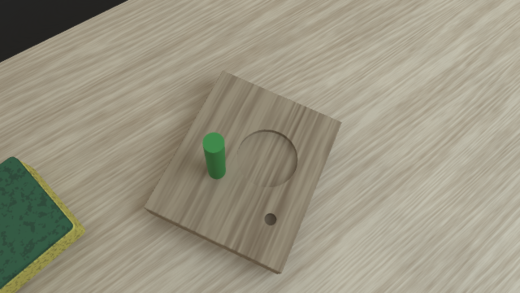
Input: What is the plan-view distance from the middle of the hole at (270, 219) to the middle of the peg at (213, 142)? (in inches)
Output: 2.1
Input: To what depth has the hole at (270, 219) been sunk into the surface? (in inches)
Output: 0.2
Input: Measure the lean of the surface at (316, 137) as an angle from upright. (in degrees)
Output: 90
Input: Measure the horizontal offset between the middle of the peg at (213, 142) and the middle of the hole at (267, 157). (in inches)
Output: 1.6
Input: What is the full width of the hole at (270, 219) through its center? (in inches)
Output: 0.3
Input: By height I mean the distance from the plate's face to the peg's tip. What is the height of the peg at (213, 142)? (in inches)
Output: 2.3
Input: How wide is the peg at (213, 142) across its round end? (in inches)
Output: 0.5
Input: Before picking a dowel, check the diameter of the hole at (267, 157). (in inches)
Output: 1.9
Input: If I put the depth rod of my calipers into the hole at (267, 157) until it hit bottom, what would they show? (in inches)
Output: 0.2
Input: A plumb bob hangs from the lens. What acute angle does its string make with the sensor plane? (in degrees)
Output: 69
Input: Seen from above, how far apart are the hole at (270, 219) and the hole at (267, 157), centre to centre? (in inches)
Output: 1.9
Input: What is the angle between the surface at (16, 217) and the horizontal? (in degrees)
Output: 0
